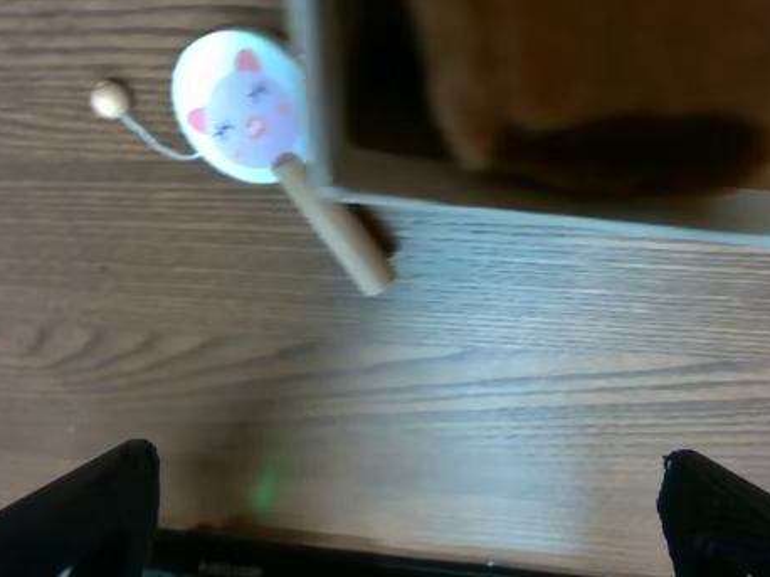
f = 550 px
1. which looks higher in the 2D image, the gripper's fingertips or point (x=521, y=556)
the gripper's fingertips
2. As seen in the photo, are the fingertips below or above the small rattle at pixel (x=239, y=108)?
below
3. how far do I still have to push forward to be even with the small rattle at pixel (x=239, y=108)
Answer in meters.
0.109 m
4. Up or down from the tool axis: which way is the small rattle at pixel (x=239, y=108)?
up
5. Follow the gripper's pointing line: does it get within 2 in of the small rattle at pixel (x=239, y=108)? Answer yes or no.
no
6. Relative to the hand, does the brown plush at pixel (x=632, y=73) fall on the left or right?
right
